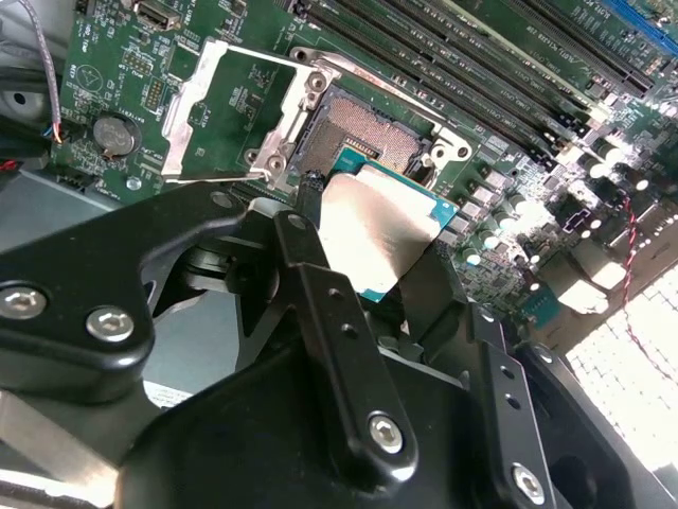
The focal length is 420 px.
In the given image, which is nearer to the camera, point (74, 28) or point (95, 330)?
point (95, 330)

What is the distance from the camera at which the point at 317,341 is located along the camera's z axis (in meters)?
0.08

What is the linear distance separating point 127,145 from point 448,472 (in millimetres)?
210

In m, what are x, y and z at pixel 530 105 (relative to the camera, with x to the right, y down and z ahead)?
(0.093, -0.070, 0.201)

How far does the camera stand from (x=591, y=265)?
0.23m

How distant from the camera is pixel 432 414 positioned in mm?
82

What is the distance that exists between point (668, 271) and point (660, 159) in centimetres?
5.9

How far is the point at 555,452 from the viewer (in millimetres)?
100

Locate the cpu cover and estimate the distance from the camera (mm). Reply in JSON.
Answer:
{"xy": [241, 111], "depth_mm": 208}

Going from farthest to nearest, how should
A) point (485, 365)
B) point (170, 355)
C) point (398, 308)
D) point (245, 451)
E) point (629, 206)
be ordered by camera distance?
point (398, 308) → point (629, 206) → point (170, 355) → point (485, 365) → point (245, 451)

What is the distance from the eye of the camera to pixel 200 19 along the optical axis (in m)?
0.18

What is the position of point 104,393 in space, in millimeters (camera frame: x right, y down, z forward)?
(-35, 21, 62)

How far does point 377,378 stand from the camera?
0.239ft

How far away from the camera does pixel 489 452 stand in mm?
73

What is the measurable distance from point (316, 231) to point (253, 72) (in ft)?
0.39

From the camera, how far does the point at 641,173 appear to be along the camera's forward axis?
0.22 meters

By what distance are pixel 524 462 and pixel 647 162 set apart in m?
0.21

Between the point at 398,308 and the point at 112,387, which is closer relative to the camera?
the point at 112,387
